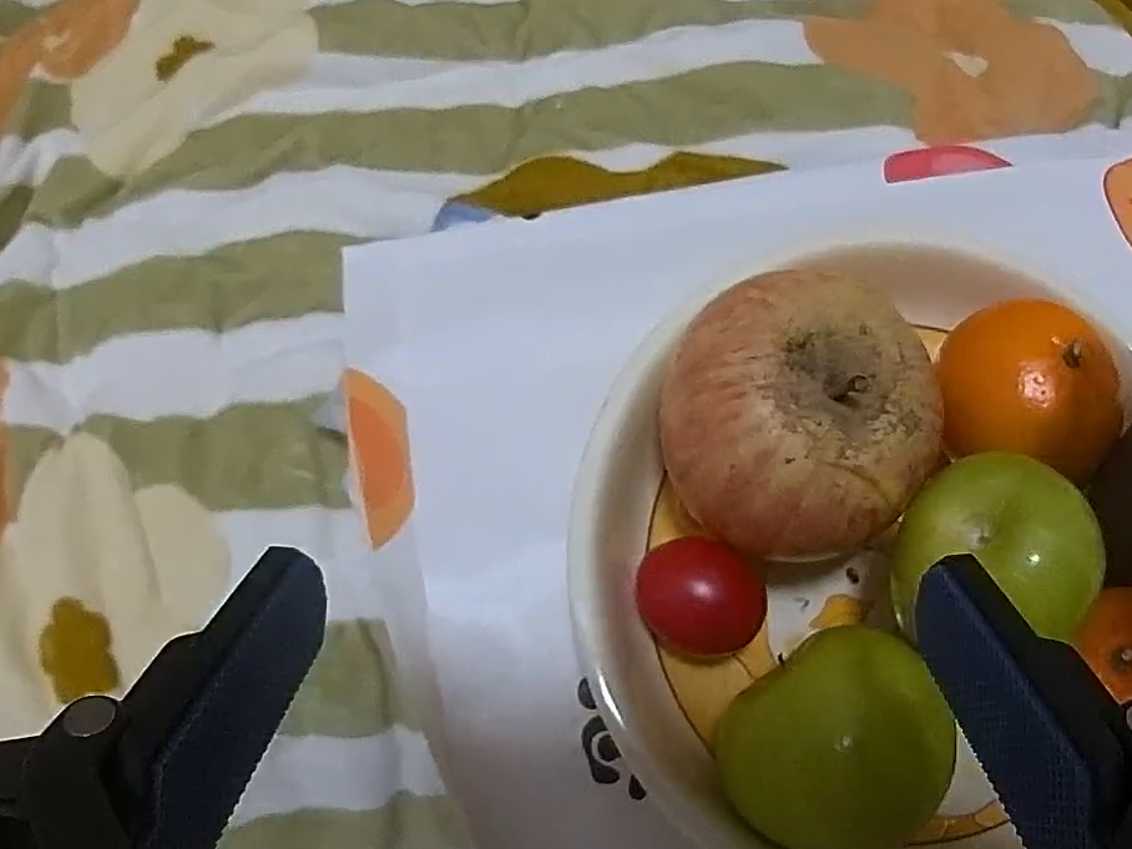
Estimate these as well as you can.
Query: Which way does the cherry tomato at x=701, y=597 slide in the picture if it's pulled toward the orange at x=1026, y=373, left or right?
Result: right
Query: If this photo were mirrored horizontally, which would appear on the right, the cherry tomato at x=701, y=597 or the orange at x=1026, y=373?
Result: the cherry tomato
